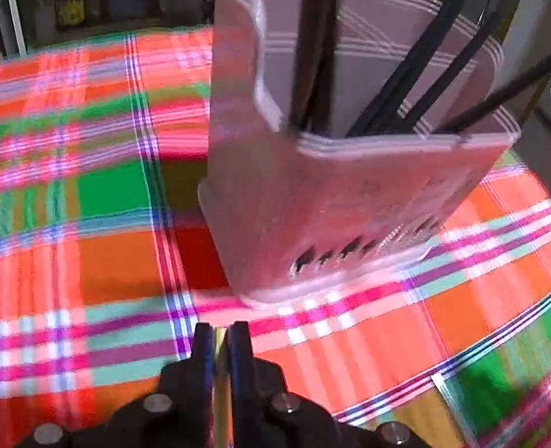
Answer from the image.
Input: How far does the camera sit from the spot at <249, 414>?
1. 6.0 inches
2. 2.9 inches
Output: 2
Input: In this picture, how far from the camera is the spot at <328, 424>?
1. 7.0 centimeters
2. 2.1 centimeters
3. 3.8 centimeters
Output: 1
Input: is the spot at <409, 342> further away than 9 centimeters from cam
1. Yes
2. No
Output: 1
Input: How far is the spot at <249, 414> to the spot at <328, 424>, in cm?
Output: 1.8 centimeters
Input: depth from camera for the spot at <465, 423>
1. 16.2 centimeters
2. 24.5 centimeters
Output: 1
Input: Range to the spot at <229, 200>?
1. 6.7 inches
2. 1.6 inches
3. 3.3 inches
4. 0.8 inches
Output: 1
